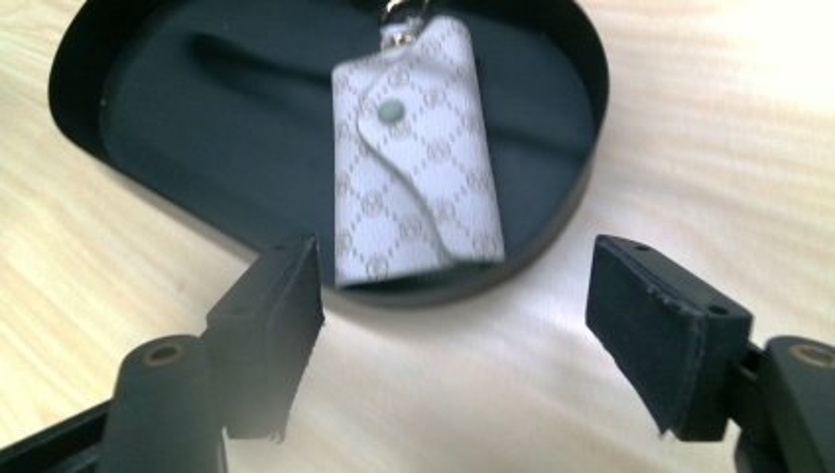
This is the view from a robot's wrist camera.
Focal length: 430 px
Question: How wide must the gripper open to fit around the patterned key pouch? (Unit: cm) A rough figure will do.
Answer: Probably around 6 cm.

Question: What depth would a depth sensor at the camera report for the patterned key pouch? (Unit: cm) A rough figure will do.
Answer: Its depth is about 16 cm.

